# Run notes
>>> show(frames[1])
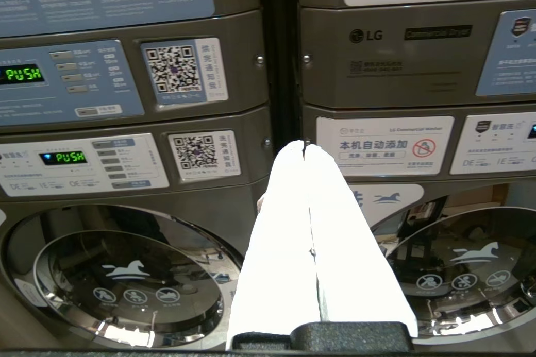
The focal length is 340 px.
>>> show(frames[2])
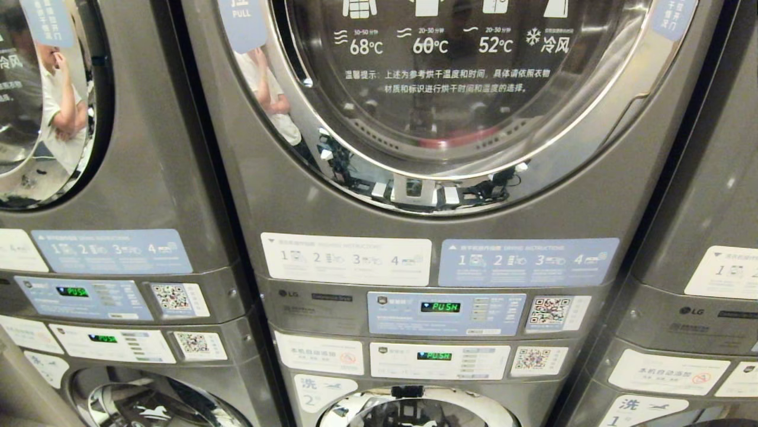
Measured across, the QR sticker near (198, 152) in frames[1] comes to 10.4 cm.
